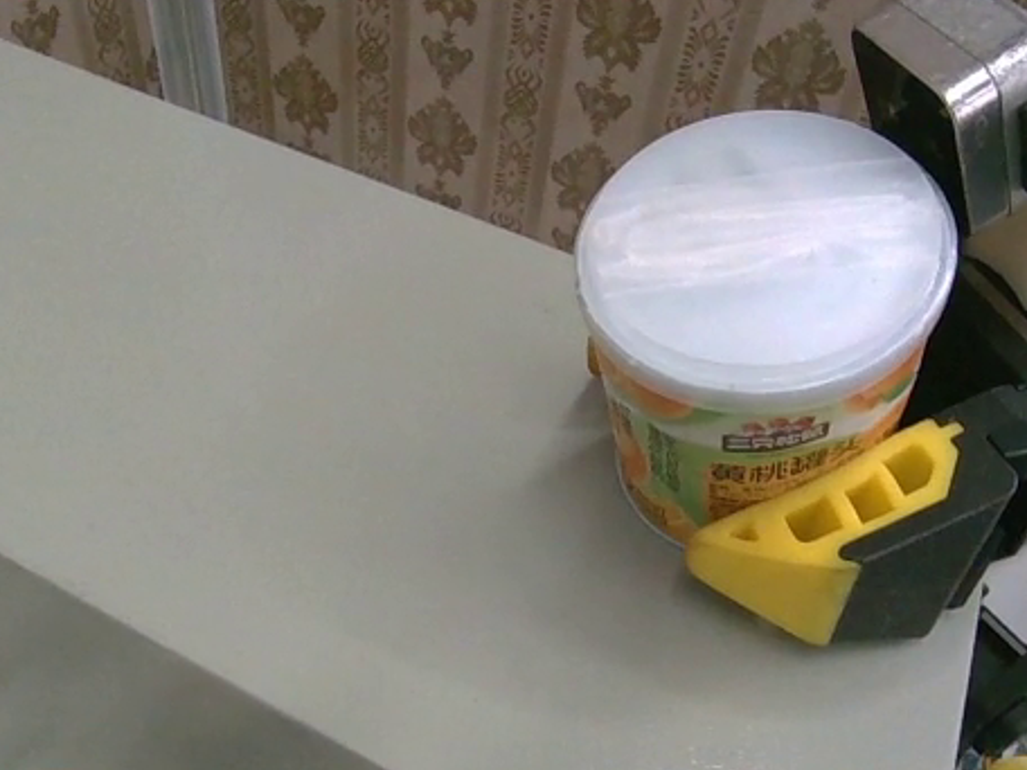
The lid has a width of 7.6 centimeters.
